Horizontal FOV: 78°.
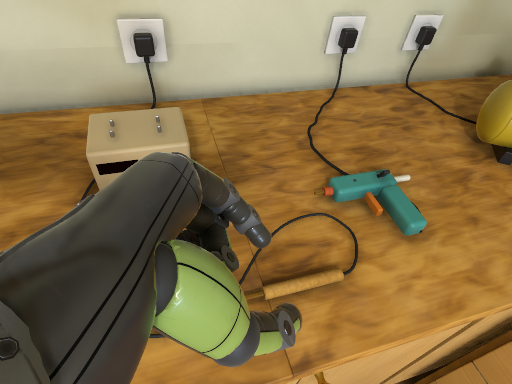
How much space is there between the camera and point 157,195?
107mm

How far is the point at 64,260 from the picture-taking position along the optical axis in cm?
7.2

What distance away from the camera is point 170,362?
14.06 inches

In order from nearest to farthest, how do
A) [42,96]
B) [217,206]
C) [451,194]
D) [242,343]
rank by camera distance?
1. [242,343]
2. [217,206]
3. [451,194]
4. [42,96]

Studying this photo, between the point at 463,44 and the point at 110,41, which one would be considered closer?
the point at 110,41

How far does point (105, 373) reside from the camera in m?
0.069

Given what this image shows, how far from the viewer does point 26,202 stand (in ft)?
1.617

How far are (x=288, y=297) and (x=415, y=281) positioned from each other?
18.9 centimetres

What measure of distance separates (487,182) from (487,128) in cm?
11.5

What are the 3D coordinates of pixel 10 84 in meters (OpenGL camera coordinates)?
(-0.479, 0.210, -0.617)

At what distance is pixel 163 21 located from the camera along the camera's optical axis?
615mm

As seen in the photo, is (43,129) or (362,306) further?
(43,129)

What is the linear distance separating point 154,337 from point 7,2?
59.0 cm

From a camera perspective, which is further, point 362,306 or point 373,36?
point 373,36

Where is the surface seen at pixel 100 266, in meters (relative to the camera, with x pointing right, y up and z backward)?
(-0.037, -0.018, -0.076)

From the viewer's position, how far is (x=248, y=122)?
692mm

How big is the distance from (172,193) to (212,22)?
0.633 m

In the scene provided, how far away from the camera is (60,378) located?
0.199 ft

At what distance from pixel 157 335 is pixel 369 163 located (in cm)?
48.4

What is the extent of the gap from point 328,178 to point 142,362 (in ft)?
1.356

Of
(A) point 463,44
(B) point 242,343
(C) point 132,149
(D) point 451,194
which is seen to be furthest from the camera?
(A) point 463,44

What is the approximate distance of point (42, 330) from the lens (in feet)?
0.205

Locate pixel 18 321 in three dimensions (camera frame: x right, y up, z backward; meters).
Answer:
(-0.046, -0.025, -0.062)
